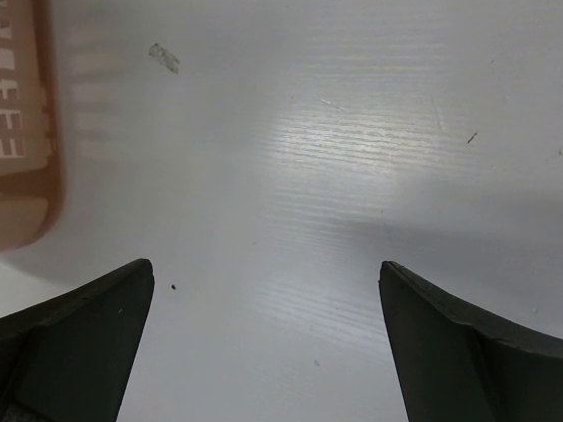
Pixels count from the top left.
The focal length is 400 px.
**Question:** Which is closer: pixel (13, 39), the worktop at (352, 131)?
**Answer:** The worktop at (352, 131) is the nearer one.

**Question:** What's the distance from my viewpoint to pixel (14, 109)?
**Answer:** Approximately 30.3 centimeters.

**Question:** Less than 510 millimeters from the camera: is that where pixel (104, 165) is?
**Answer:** Yes

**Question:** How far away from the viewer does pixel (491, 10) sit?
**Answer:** Close to 17.7 centimeters.

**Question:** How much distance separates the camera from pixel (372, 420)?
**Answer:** Pixel (372, 420) sits about 23.5 centimeters away.

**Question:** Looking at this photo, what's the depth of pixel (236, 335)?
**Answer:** It's about 27.8 centimeters away.

